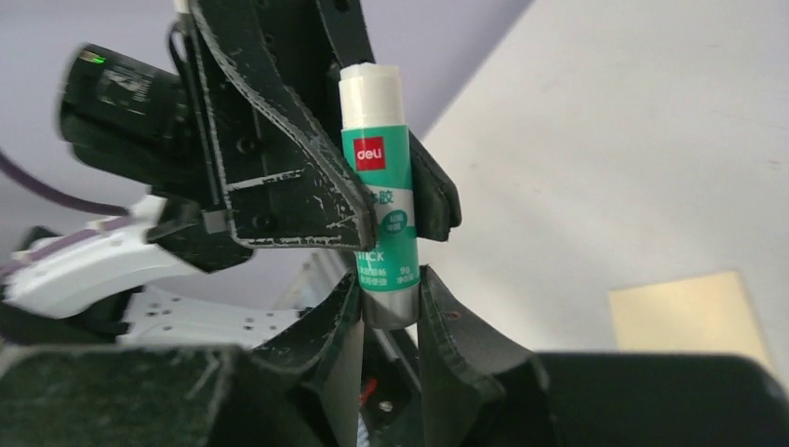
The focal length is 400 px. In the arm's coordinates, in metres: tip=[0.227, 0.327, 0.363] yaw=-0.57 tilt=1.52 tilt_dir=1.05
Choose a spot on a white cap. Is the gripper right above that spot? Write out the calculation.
White cap: pixel (370, 90)
Going straight down, the gripper lands at: (391, 275)
Offset right in the image ≈ 0.039 m, after correcting for the viewing angle (in raw pixels, the point is left of the landing spot)
Offset up in the image ≈ 0.021 m
Image right, in the arm's axes = (cos(yaw), sin(yaw)) = (cos(-0.57), sin(-0.57)) = (0.842, -0.540)
Image up, in the arm's axes = (-sin(yaw), cos(yaw)) = (0.540, 0.842)
Move = offset right × image right + offset up × image up = 0.039 × (0.842, -0.540) + 0.021 × (0.540, 0.842) = (0.044, -0.003) m
Goal = tip + move = (0.227, 0.327) + (0.044, -0.003) = (0.271, 0.324) m
Distance to move = √(0.044² + (-0.003)²) = 0.044 m
Lined up (within 0.02 m)? 0.044 ≥ 0.02, so no
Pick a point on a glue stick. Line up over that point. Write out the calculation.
Glue stick: pixel (376, 151)
Going straight down, the gripper lands at: (391, 275)
Offset right in the image ≈ 0.032 m, after correcting for the viewing angle (in raw pixels, the point is left of the landing spot)
Offset up in the image ≈ 0.009 m
Image right, in the arm's axes = (cos(yaw), sin(yaw)) = (cos(-0.57), sin(-0.57)) = (0.842, -0.540)
Image up, in the arm's axes = (-sin(yaw), cos(yaw)) = (0.540, 0.842)
Move = offset right × image right + offset up × image up = 0.032 × (0.842, -0.540) + 0.009 × (0.540, 0.842) = (0.032, -0.010) m
Goal = tip + move = (0.227, 0.327) + (0.032, -0.010) = (0.259, 0.317) m
Distance to move = √(0.032² + (-0.010)²) = 0.034 m
Lined up already (within 0.02 m)? 0.034 ≥ 0.02, so no
